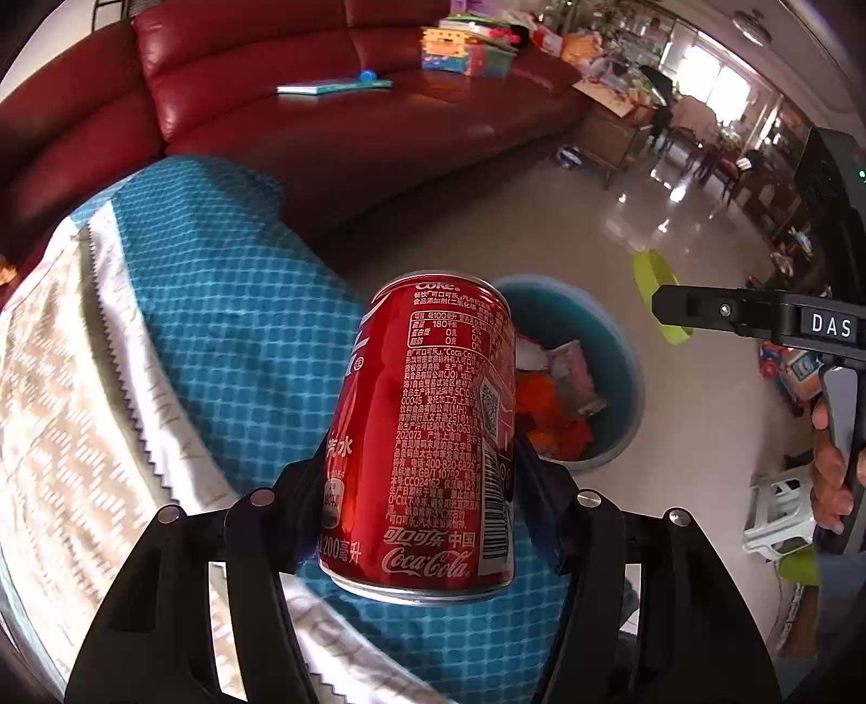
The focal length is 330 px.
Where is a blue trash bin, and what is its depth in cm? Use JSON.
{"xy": [555, 314], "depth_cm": 40.5}
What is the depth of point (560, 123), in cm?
109.1
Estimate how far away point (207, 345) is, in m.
0.202
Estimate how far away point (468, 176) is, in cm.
84.4
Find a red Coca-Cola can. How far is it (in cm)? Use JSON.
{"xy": [419, 487], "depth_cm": 7.2}
